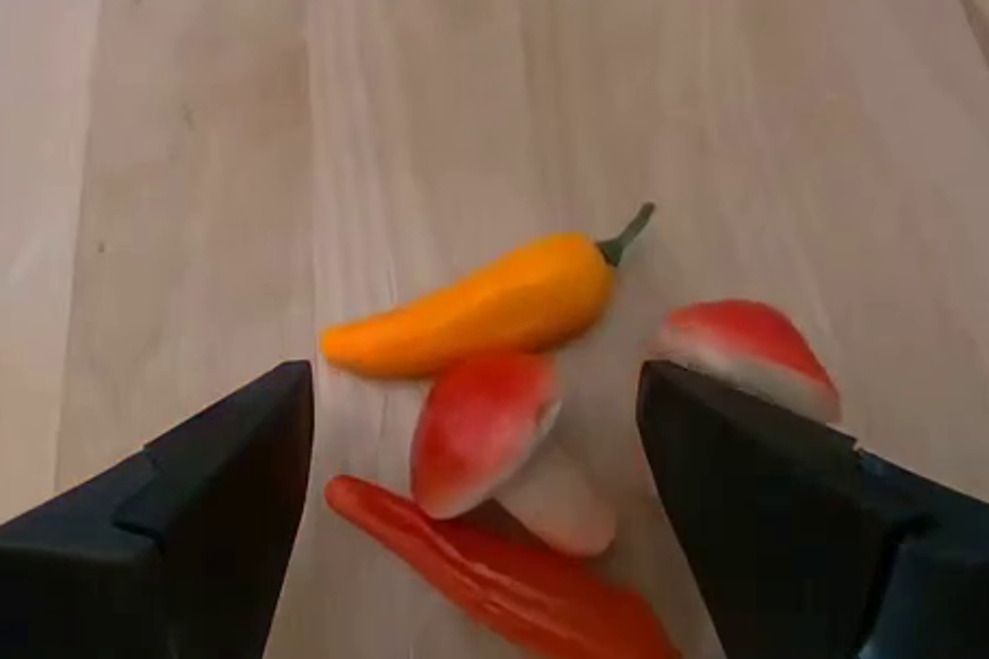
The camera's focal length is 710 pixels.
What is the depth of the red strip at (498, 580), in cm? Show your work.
Actual size ≈ 1.4 cm
Edge pixels: (478, 621), (520, 538)
Size in the image = √((520 − 478)² + (621 − 538)²) = 93 px
Depth = focal length × actual size ÷ size in the image = 710 × 1.4 ÷ 93 = 10.7 cm
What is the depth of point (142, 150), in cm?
14.7
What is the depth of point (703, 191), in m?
0.137
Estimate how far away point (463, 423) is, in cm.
10.3
